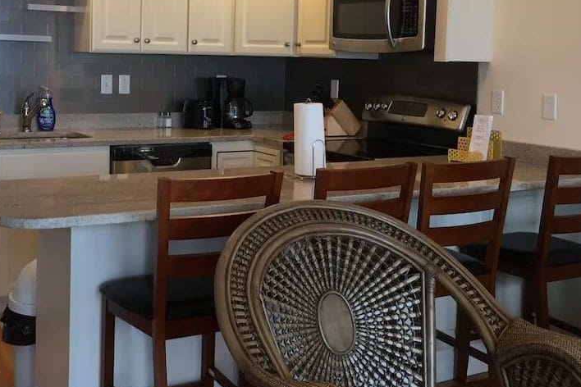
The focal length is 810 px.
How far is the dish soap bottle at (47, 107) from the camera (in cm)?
459.8
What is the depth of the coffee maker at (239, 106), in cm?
508.2
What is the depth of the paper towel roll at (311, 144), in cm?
293.6
